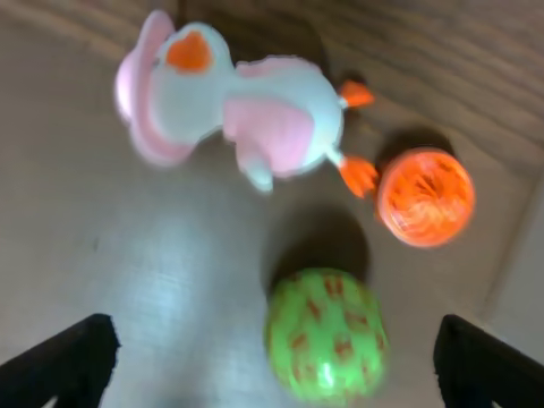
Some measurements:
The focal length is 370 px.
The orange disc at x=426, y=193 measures 5.1 cm across.
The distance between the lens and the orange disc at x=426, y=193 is 19.6 cm.
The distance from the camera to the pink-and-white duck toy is 15.7 cm.
